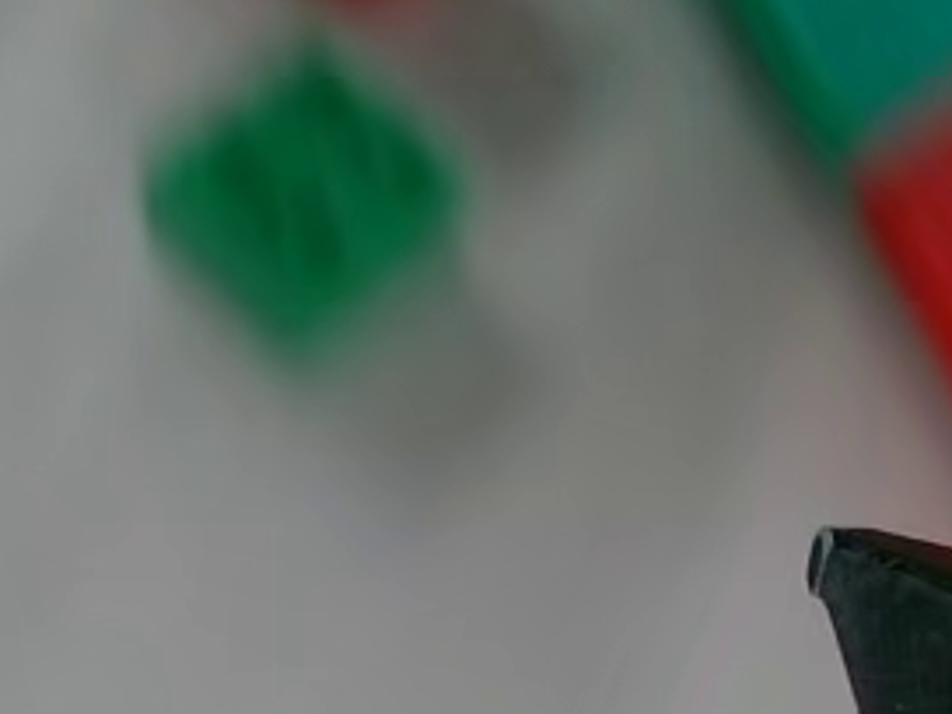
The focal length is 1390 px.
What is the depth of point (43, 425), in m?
0.19
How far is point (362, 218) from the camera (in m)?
0.19
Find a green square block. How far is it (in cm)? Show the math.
Pixel: (309, 197)
Edges: (217, 288), (393, 112)
Apparent span = √((393 − 217)² + (288 − 112)²) = 249 px
Physical span ≈ 3.5 cm
Depth = focal length × physical span / apparent span = 1390 × 3.5 / 249 = 19.5 cm
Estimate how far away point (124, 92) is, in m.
0.21
